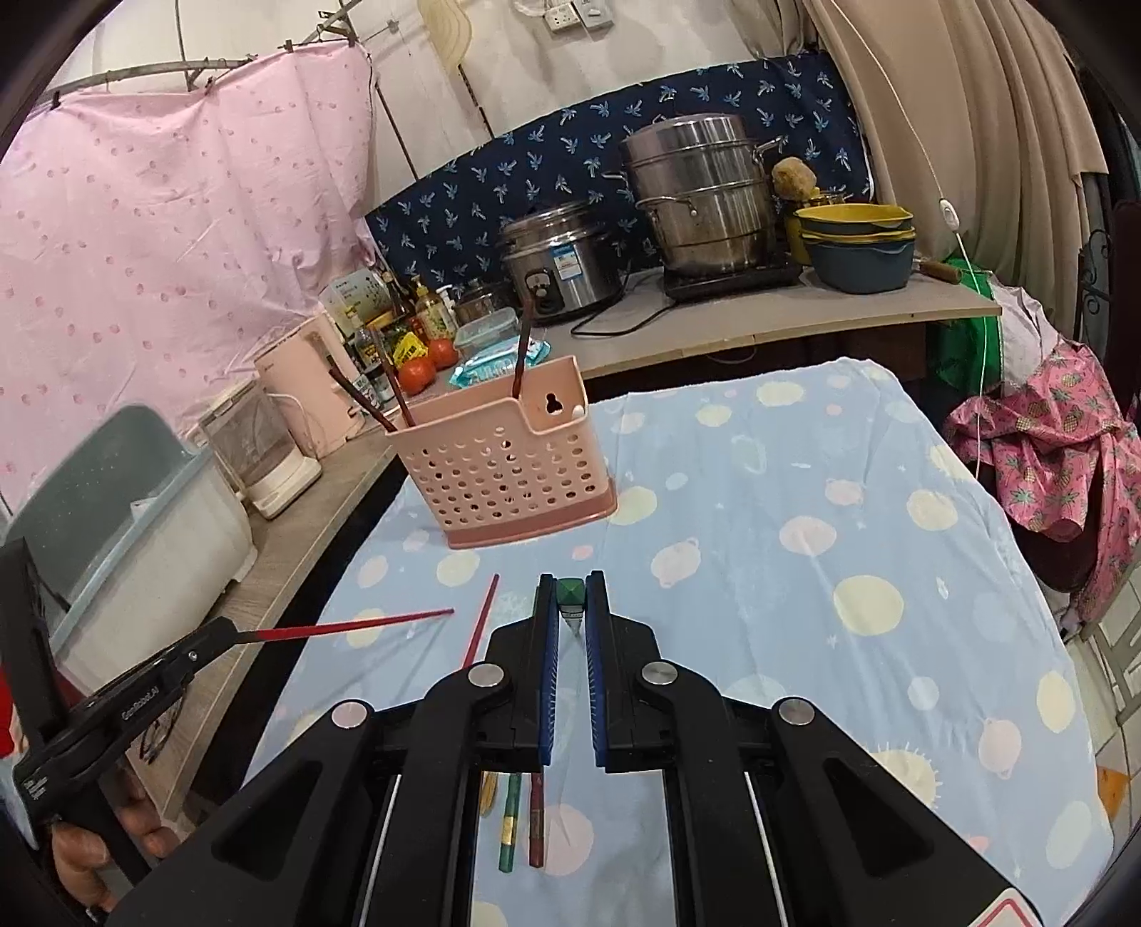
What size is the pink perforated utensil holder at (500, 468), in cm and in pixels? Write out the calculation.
True size: about 16.0 cm
Edge pixels: (478, 384), (527, 537)
Apparent size = sqrt((527 - 478)^2 + (537 - 384)^2) = 161 px
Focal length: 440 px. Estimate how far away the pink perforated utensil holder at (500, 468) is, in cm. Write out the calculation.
Depth = focal length * true size / apparent size = 440 * 16.0 / 161 = 43.7 cm
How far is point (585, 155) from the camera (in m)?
0.927
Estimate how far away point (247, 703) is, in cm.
35.4
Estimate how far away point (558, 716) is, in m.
0.274
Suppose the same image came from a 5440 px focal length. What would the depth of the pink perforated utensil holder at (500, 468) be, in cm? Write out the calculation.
Depth = focal length * true size / apparent size = 5440 * 16.0 / 161 = 540.6 cm
